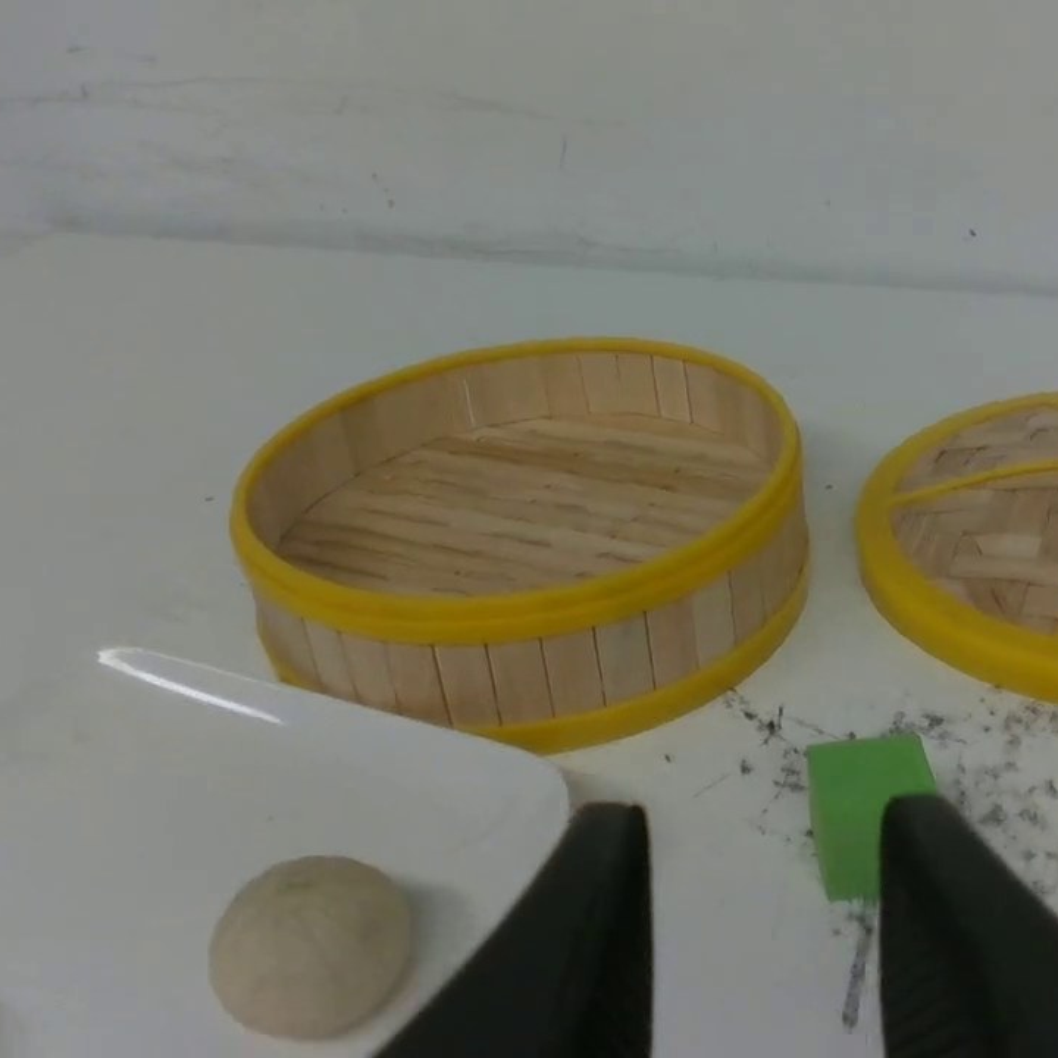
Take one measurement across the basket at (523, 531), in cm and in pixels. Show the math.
Actual span ≈ 19.9 cm
Edges: (252, 586), (802, 512)
Span in pixels = √((802 - 252)² + (586 - 512)²) = 555 px
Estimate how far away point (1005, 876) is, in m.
0.10
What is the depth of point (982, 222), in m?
0.77
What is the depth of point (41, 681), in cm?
50.8
